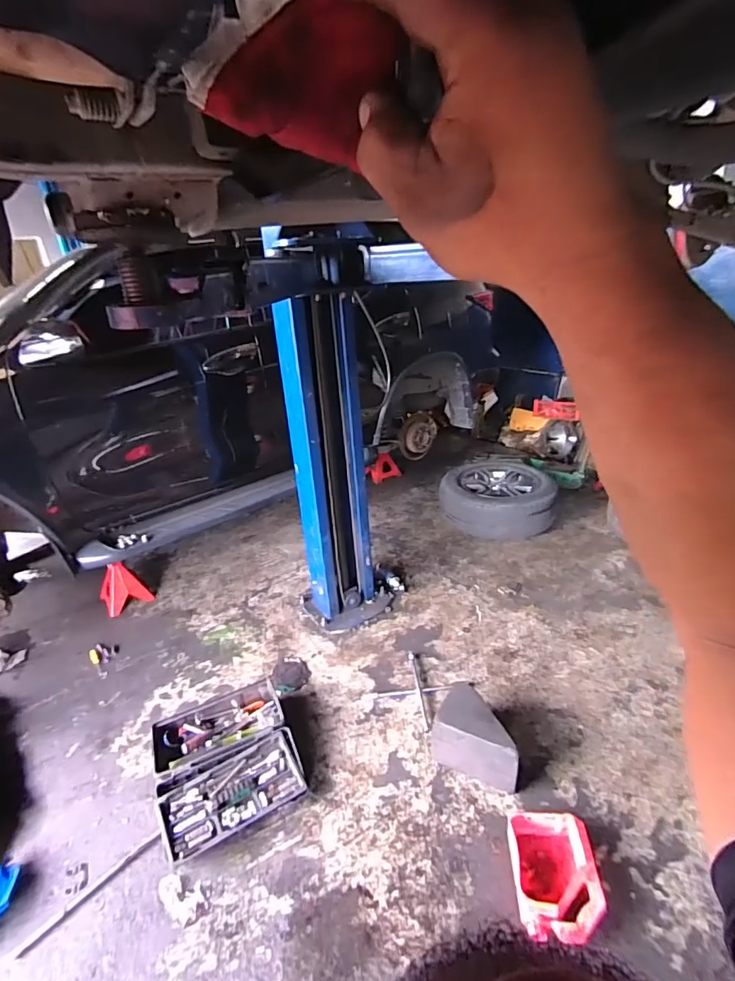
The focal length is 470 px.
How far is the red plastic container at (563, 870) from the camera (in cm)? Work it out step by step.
Opposite edges: (547, 812), (569, 946)
True size ≈ 35.9 cm
Size in pixels = √((569 - 547)² + (946 - 812)²) = 136 px
Depth = focal length × true size / size in pixels = 470 × 35.9 / 136 = 124.1 cm
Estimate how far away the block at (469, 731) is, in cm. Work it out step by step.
Opposite edges: (455, 684), (513, 793)
True size ≈ 40.1 cm
Size in pixels = √((513 - 455)² + (793 - 684)²) = 123 px
Depth = focal length × true size / size in pixels = 470 × 40.1 / 123 = 153.2 cm
